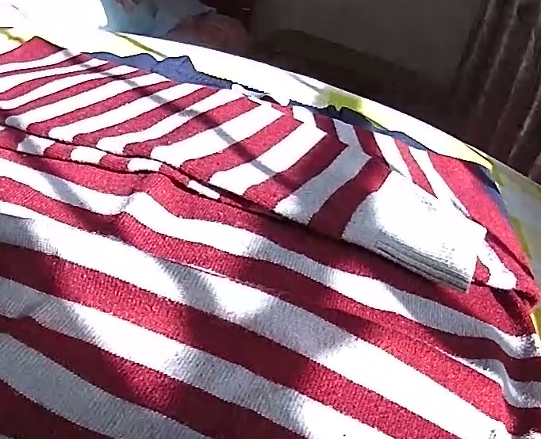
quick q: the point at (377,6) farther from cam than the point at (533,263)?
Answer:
Yes.
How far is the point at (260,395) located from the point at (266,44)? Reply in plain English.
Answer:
147.8 cm
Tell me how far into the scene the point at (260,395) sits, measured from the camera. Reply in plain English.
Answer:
15.5 cm from the camera.
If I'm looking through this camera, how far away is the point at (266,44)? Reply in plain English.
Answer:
I'd estimate 149.8 cm.
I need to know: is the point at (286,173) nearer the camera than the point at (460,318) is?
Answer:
No.
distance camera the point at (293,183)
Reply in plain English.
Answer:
About 25.9 cm from the camera.
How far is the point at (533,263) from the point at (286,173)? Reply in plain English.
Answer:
Looks like 18.9 cm.
